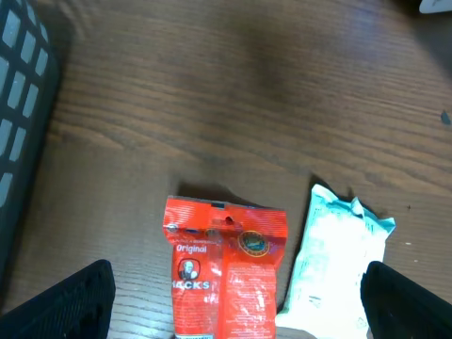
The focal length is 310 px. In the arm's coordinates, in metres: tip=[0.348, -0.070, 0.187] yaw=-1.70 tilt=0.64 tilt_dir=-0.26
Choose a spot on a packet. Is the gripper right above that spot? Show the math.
Packet: pixel (226, 236)
Spot straight below the gripper: (214, 245)
Offset right in the image ≈ 0.009 m
Offset up in the image ≈ 0.006 m
Image right, in the arm's axes = (cos(yaw), sin(yaw)) = (cos(-1.70), sin(-1.70)) = (-0.129, -0.992)
Image up, in the arm's axes = (-sin(yaw), cos(yaw)) = (0.992, -0.129)
Move = offset right × image right + offset up × image up = 0.009 × (-0.129, -0.992) + 0.006 × (0.992, -0.129) = (0.005, -0.010) m
New position = tip + move = (0.348, -0.070) + (0.005, -0.010) = (0.353, -0.080) m
Distance to move = √(0.005² + (-0.010)²) = 0.011 m
Lined up (within 0.02 m)? 0.011 < 0.02, so yes
